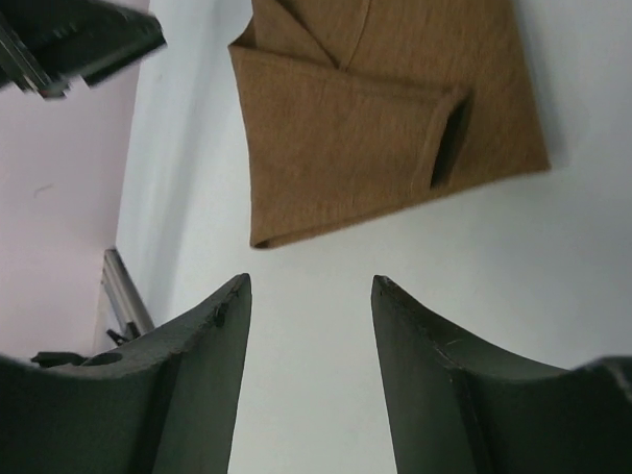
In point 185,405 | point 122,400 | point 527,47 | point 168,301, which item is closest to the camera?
point 122,400

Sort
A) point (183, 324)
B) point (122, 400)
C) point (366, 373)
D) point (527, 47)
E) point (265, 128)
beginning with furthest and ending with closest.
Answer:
point (265, 128), point (366, 373), point (527, 47), point (183, 324), point (122, 400)

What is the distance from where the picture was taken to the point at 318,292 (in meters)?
0.303

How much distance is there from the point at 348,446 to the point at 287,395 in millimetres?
75

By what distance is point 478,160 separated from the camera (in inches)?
7.80

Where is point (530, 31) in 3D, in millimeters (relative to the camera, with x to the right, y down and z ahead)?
(98, -94, 184)

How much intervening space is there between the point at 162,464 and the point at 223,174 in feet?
1.229

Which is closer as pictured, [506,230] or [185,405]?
[185,405]

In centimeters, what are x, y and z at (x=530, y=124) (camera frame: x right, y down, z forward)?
(9.5, -5.0, 18.0)

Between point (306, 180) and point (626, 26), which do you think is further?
point (306, 180)

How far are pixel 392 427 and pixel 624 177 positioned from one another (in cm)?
13.3

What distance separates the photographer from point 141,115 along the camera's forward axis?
2.121ft

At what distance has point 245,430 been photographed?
39.0cm

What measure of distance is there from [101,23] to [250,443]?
1.195 ft

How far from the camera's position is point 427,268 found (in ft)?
0.752

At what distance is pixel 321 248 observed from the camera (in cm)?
30.1

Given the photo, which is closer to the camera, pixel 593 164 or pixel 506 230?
pixel 593 164

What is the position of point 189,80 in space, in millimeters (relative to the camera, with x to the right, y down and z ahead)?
(-155, -192, 496)

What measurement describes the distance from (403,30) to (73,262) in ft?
2.528

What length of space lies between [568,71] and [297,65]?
0.669ft

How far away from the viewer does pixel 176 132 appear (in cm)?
52.7

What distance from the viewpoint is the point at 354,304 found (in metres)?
0.274

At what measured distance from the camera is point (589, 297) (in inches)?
6.57
